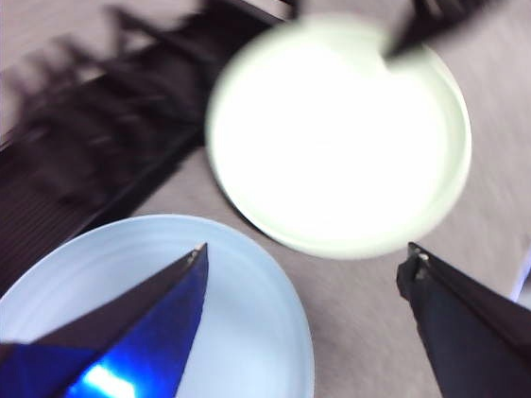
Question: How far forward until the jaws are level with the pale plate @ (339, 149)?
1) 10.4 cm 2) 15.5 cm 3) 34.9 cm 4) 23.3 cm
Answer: 4

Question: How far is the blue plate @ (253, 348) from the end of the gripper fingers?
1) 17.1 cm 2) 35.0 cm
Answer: 1

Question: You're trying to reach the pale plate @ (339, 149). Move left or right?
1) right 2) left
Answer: 1

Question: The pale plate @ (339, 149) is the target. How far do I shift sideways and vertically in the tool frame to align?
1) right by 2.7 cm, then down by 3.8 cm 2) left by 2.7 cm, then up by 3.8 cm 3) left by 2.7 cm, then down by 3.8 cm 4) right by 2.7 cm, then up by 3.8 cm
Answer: 1

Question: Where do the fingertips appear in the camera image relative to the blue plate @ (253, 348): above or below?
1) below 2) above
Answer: 2

